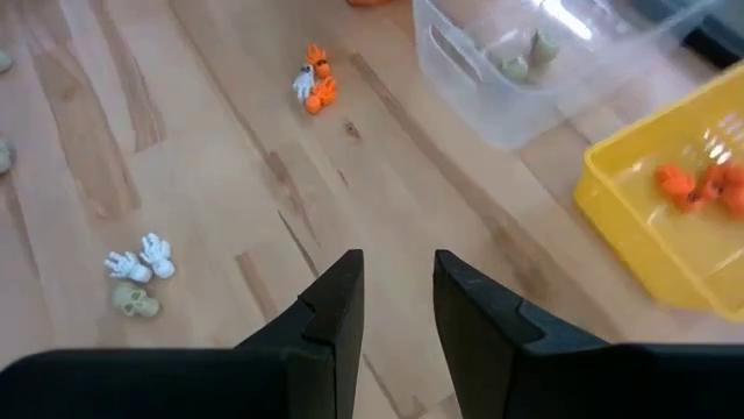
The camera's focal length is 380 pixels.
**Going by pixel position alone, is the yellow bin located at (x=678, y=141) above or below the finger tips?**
above

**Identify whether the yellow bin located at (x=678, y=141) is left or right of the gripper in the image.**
right

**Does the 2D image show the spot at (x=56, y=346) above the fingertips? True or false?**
false

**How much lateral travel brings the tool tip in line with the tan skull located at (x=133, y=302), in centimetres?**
left by 16.9

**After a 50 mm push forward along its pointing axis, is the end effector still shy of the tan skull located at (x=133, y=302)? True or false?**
true

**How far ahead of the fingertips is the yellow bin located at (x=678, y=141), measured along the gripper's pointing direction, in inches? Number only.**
7.0

